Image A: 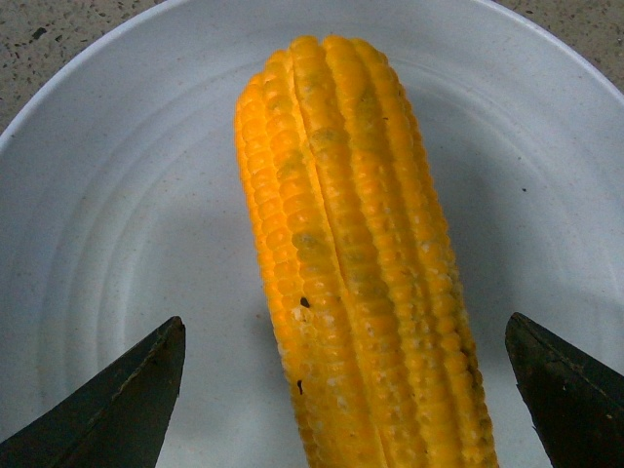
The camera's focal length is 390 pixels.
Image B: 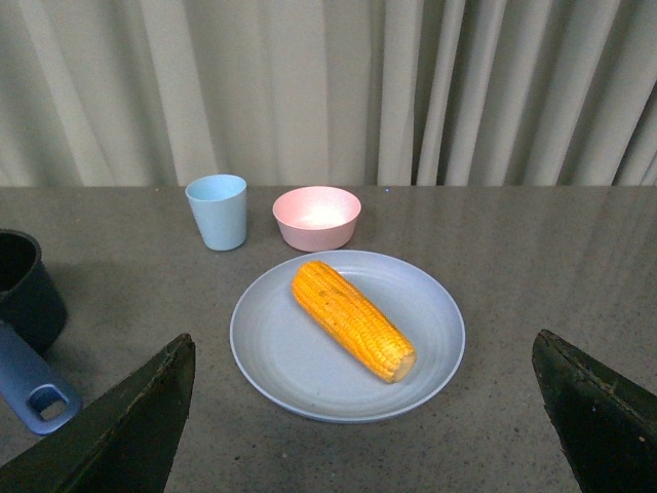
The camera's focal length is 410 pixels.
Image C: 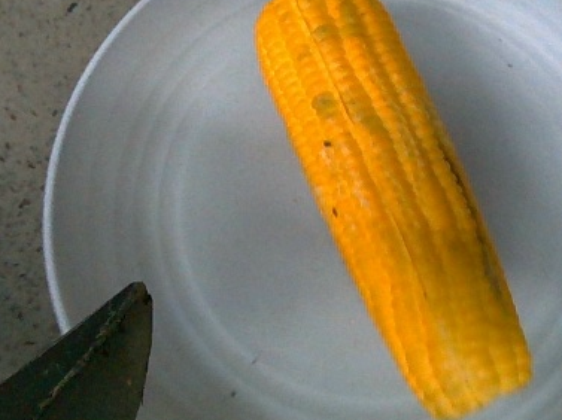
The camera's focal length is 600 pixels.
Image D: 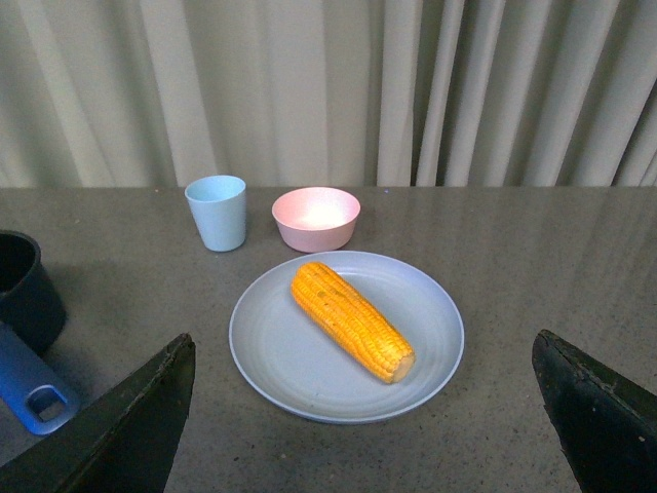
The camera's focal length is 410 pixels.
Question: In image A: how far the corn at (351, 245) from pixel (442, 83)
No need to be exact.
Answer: 87mm

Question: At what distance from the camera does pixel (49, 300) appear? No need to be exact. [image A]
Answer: 112mm

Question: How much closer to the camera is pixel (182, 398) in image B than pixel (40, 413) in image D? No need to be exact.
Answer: 180mm

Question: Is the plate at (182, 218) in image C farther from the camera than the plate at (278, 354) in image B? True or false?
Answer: False

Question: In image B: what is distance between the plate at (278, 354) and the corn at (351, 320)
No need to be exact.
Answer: 80mm

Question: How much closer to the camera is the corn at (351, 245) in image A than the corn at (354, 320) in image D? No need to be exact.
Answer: 284mm

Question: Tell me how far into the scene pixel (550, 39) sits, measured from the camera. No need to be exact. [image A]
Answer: 125mm

